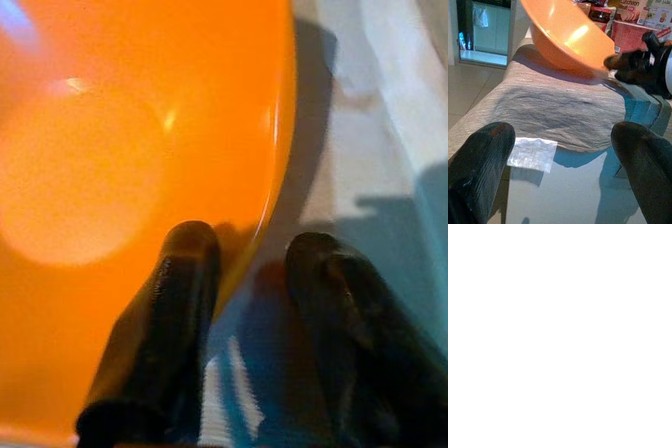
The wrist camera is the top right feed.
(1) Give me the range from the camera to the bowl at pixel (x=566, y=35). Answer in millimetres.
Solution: about 394 millimetres
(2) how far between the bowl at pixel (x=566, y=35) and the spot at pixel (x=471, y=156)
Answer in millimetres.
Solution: about 375 millimetres
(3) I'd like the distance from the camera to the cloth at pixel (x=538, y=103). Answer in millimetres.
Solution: about 250 millimetres
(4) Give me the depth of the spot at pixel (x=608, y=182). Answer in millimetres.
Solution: about 383 millimetres
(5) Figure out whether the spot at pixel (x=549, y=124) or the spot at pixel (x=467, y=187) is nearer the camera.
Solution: the spot at pixel (x=467, y=187)
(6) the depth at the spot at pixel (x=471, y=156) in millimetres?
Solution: about 64 millimetres
